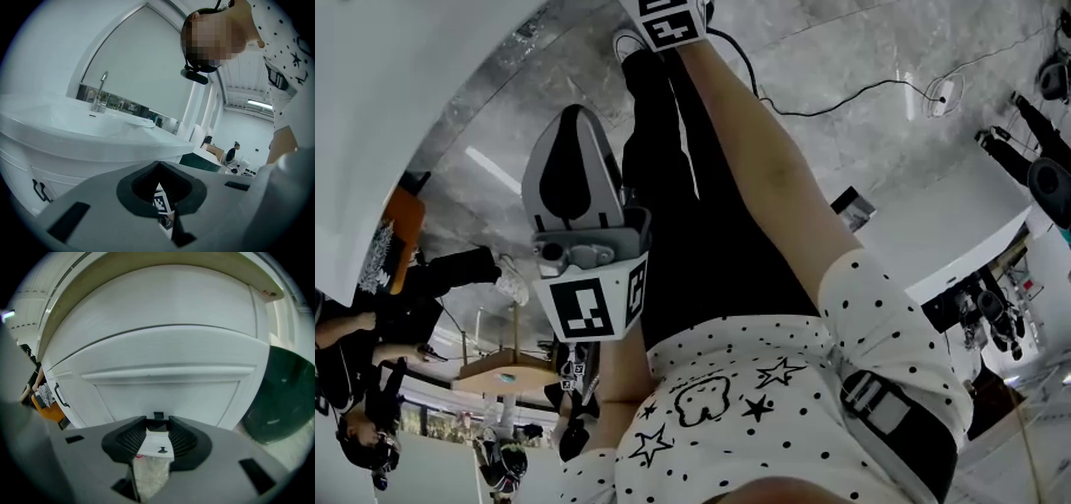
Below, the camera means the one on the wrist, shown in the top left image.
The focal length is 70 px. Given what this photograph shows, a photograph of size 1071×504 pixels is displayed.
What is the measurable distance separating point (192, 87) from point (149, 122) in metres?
1.227

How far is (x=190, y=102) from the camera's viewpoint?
1.310 meters

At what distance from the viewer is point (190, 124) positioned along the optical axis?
1.289m

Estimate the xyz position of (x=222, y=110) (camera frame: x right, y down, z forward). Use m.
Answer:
(3.203, -0.689, 2.962)

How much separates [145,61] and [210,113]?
6.776 ft

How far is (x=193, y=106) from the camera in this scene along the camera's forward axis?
4.162 ft

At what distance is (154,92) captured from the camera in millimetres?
876

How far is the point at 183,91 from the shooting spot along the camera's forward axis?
1.184m

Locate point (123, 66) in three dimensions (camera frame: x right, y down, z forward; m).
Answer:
(-0.343, -0.573, 0.588)

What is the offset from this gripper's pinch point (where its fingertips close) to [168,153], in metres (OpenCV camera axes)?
(0.031, 0.051, 0.141)

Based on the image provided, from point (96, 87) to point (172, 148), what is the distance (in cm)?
77.7

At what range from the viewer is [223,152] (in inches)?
52.92

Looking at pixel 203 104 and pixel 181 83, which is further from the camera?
pixel 203 104

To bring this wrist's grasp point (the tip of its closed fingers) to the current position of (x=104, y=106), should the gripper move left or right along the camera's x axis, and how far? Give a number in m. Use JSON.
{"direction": "left", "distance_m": 0.359}

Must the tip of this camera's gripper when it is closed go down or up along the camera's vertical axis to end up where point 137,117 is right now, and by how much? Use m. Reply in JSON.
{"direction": "up", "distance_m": 0.110}

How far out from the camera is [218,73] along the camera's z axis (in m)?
1.642

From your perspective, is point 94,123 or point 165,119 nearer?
point 94,123

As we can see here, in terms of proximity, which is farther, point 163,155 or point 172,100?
point 172,100

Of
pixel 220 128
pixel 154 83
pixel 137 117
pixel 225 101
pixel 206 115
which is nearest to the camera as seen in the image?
pixel 137 117

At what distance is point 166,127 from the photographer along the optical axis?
164.3 centimetres

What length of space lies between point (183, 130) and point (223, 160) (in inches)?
119.14

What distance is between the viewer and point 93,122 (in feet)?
1.155

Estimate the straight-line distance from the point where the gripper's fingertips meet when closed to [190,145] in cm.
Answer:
29.4

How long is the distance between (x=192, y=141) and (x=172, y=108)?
4.822 feet

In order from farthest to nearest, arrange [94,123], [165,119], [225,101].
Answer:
1. [225,101]
2. [165,119]
3. [94,123]

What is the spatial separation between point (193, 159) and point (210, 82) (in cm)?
231.3

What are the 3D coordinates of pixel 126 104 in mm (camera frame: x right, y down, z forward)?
(-439, -282, 967)
